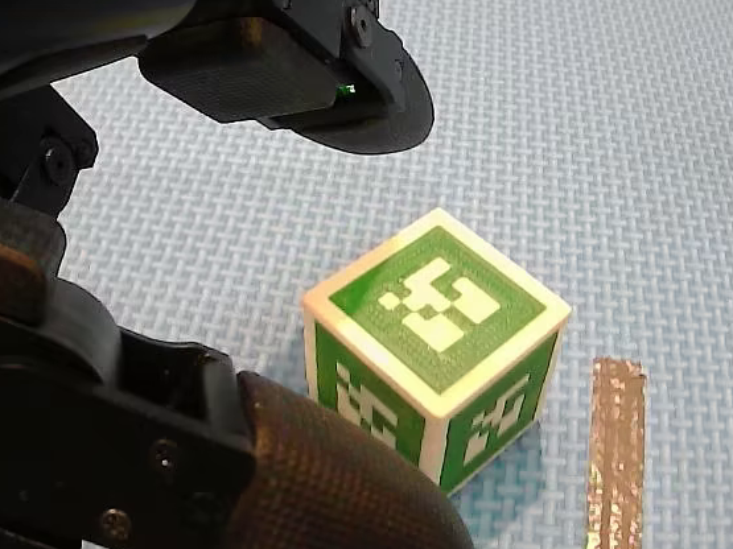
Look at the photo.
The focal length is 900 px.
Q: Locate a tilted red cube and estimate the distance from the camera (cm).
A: I can't find the tilted red cube in this picture.
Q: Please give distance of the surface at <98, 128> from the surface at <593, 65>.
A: I get 15.0 centimetres.
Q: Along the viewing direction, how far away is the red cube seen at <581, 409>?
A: This image doesn't seem to have a red cube in it.
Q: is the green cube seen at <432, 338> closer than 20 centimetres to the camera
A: Yes.
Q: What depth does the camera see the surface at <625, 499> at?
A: About 15.9 centimetres from the camera.
